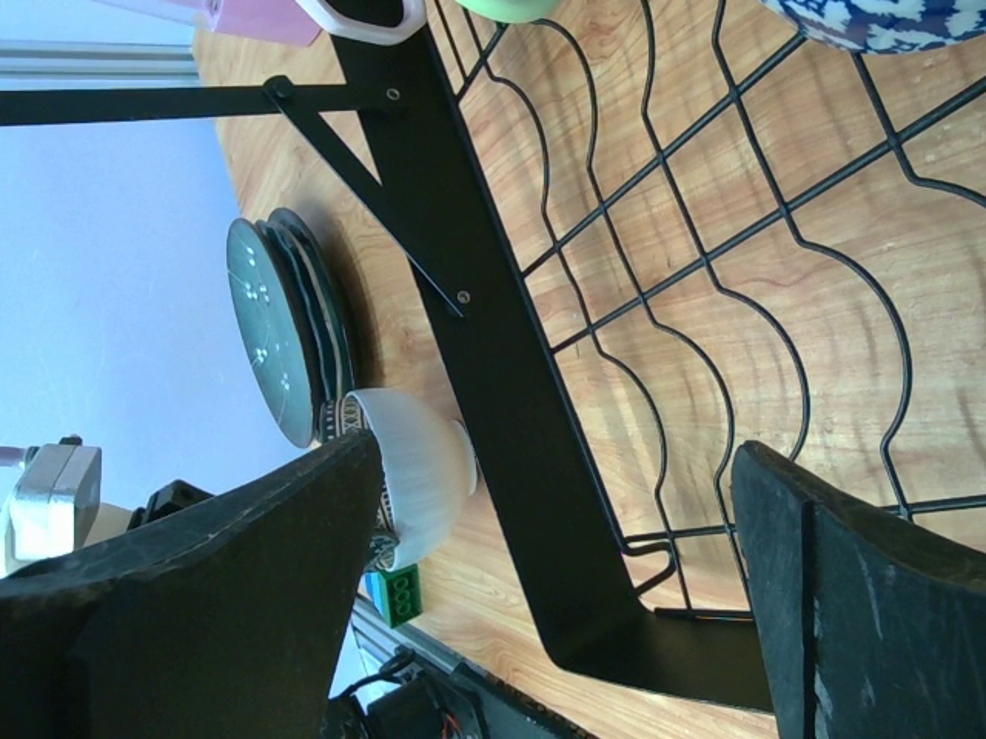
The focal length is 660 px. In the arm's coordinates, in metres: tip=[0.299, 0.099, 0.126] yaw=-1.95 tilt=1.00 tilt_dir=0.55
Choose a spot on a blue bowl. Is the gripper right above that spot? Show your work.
Blue bowl: at (897, 34)
Spot straight below the gripper: (831, 346)
Offset right in the image ≈ 0.029 m
Offset up in the image ≈ 0.086 m
Image right, in the arm's axes = (cos(yaw), sin(yaw)) = (cos(-1.95), sin(-1.95)) = (-0.370, -0.929)
Image up, in the arm's axes = (-sin(yaw), cos(yaw)) = (0.929, -0.370)
Move = offset right × image right + offset up × image up = 0.029 × (-0.370, -0.929) + 0.086 × (0.929, -0.370) = (0.069, -0.059) m
Target = tip + move = (0.299, 0.099) + (0.069, -0.059) = (0.368, 0.040) m
Distance to move = √(0.069² + (-0.059)²) = 0.091 m
Lined up (within 0.02 m)? 0.091 ≥ 0.02, so no
